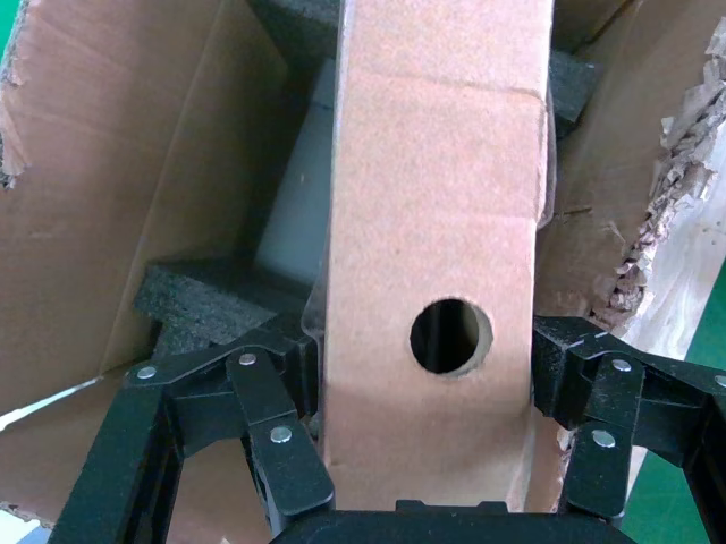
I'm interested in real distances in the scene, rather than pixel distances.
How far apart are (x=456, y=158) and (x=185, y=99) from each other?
0.31 m

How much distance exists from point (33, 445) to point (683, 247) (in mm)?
1064

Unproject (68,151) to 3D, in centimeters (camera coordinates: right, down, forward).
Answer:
(-16.2, -6.7, 28.4)

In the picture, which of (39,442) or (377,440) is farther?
(39,442)

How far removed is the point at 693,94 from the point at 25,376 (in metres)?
0.41

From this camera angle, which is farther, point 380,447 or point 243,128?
point 243,128

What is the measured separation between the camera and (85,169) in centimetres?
30.2

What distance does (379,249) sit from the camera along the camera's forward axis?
11.8cm

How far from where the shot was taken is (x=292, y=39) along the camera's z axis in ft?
1.43

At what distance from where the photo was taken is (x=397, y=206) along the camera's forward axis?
118mm

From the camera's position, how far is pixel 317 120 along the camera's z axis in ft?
1.56

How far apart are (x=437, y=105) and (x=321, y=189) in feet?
1.22

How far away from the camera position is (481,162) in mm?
119

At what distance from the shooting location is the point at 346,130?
118mm

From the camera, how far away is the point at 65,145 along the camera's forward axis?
28.0 cm

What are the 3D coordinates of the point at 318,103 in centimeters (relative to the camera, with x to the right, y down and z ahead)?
(-4.0, -15.4, 45.7)

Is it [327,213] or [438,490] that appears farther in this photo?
[327,213]

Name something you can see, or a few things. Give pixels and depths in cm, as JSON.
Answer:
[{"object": "cardboard box", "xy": [436, 227], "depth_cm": 11.8}, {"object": "carton", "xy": [84, 204], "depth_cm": 31.2}]
